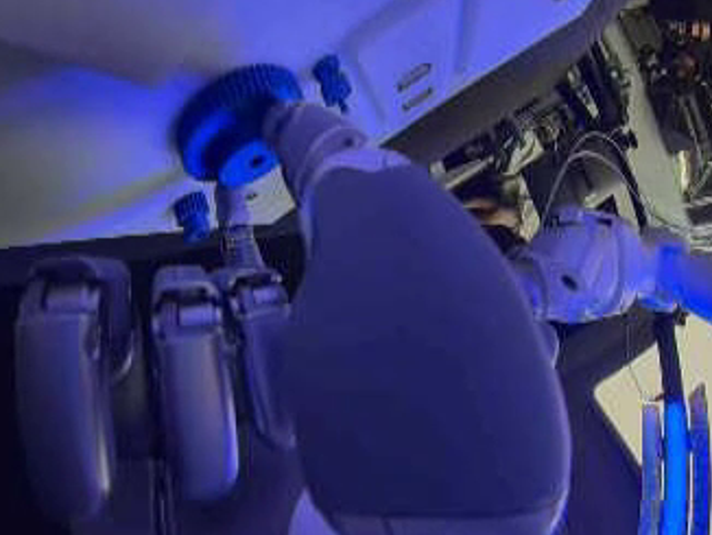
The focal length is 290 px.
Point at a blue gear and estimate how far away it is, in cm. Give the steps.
Position in the image: (219, 129)
Endpoints: (211, 179), (257, 65)
Apparent span = √((257 − 211)² + (179 − 65)²) = 123 px
Actual span ≈ 4.6 cm
Distance from the camera = focal length × actual span ÷ apparent span = 290 × 4.6 ÷ 123 = 10.8 cm
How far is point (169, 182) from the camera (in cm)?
14.7
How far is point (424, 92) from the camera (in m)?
0.197
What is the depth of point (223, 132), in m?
0.112
